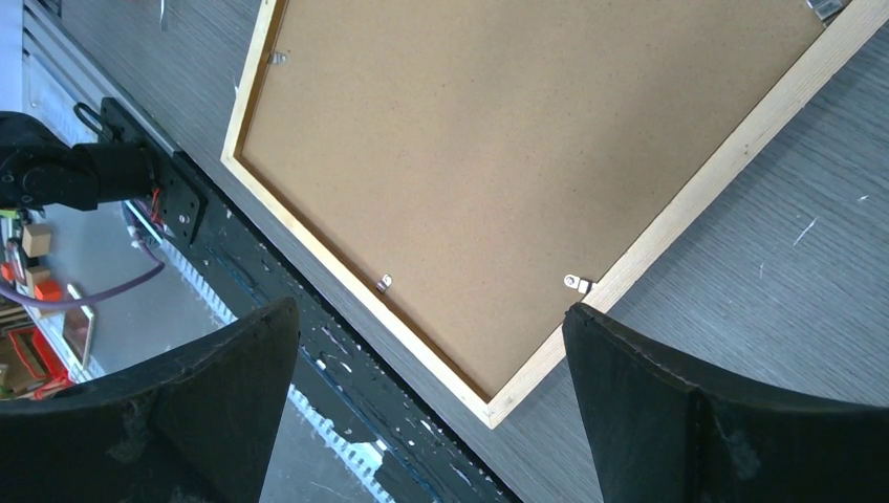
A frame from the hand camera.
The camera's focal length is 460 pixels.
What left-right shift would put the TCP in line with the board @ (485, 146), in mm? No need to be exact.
34 millimeters right.
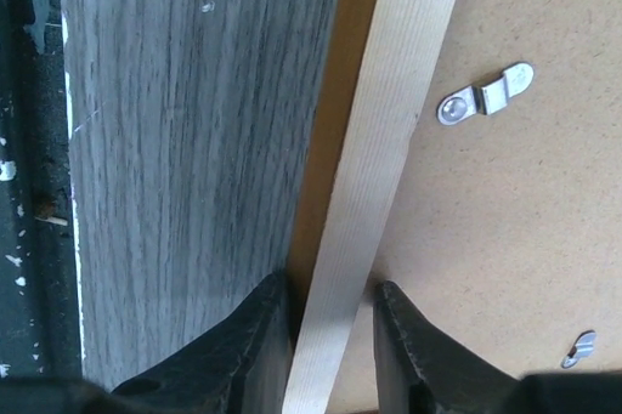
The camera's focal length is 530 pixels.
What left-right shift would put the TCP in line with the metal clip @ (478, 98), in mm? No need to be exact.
34 millimeters right.
